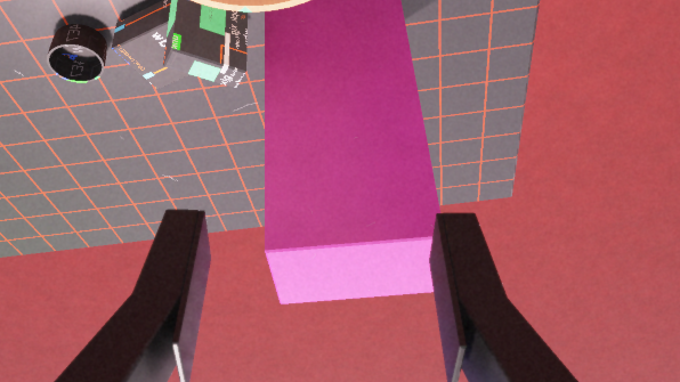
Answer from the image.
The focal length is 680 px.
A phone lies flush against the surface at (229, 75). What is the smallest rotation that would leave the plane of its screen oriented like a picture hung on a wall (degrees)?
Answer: 89°.
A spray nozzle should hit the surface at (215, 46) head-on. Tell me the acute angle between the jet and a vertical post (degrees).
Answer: 90°.
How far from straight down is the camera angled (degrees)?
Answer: 57°.
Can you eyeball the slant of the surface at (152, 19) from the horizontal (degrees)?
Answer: 90°.
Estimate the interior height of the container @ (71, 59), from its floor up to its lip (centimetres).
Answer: 1.5 cm.
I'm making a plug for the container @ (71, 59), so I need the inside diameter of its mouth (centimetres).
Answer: 2.9 cm.
